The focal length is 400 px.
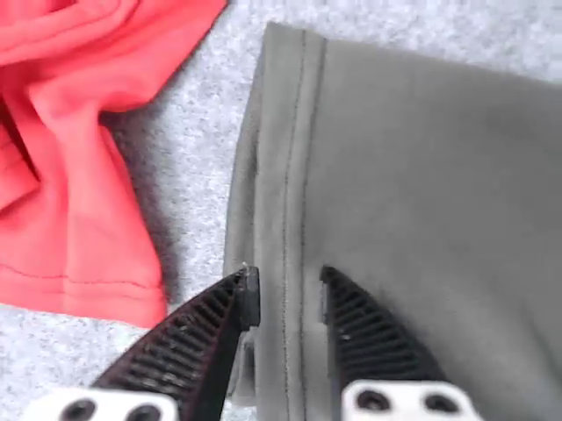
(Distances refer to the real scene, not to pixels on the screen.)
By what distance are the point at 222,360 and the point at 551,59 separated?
14.1 cm

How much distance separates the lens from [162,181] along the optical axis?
15.2 cm

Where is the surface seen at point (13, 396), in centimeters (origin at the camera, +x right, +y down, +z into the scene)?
(-11.7, 8.6, 18.0)

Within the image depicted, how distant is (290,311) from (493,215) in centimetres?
8.2

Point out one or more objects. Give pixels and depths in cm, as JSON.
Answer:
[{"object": "olive shirt", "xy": [421, 194], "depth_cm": 14.2}, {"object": "red shirt", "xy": [78, 132], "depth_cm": 12.5}]

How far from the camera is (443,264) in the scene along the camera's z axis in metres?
0.145

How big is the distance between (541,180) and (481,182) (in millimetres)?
20

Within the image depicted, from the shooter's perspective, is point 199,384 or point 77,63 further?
point 77,63

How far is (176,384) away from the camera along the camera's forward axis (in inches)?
3.16

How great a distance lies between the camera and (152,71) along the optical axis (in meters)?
0.134

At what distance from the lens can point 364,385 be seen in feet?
0.246

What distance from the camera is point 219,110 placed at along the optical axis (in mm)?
145

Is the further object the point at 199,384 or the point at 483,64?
the point at 483,64

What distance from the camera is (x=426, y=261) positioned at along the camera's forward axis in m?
0.145

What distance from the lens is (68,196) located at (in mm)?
148

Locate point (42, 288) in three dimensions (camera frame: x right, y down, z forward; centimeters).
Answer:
(-9.2, 3.3, 16.2)

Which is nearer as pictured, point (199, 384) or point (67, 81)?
point (199, 384)

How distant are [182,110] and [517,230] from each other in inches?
5.01
